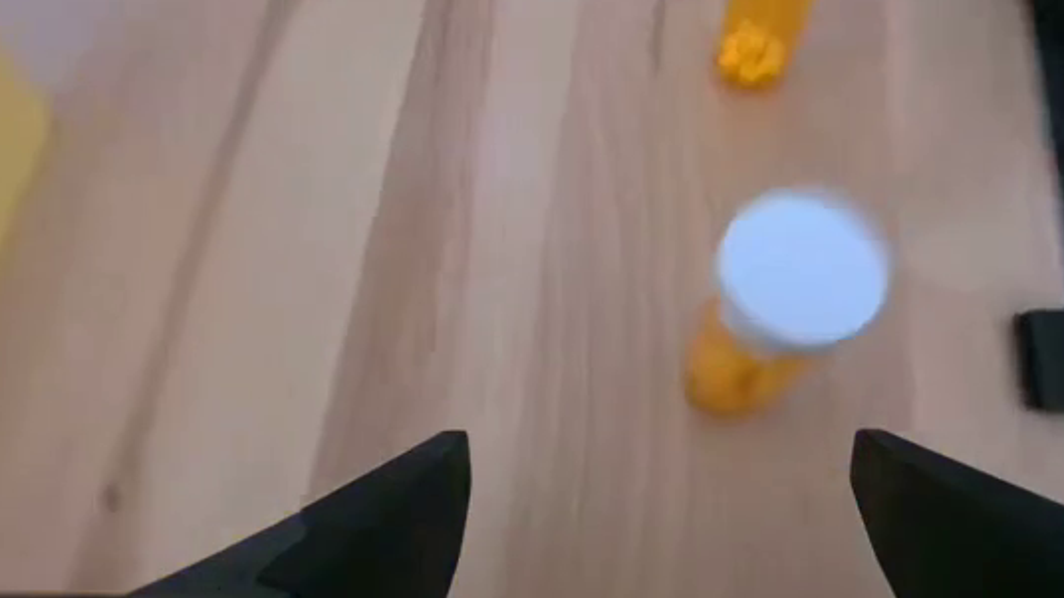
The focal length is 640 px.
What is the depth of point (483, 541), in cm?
14.6
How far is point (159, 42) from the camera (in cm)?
19.0
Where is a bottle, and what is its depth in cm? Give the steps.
Pixel: (802, 255)
Edge pixels: (717, 288), (862, 329)
Size in the image = sqrt((862 - 717)^2 + (329 - 288)^2) = 151 px
Real size: about 2.3 cm
Depth = focal length * real size / size in the image = 640 * 2.3 / 151 = 9.7 cm
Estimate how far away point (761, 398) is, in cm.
14.7
